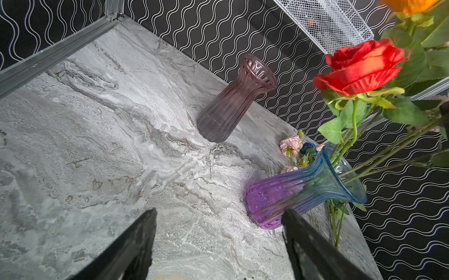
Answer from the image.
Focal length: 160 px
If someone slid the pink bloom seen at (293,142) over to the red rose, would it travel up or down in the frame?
up
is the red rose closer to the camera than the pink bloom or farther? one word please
closer
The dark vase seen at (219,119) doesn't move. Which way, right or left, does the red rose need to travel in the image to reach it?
left
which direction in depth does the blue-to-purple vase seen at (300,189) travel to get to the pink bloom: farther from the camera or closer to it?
farther
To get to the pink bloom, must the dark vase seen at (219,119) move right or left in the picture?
right
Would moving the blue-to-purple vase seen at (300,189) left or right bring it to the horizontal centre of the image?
left
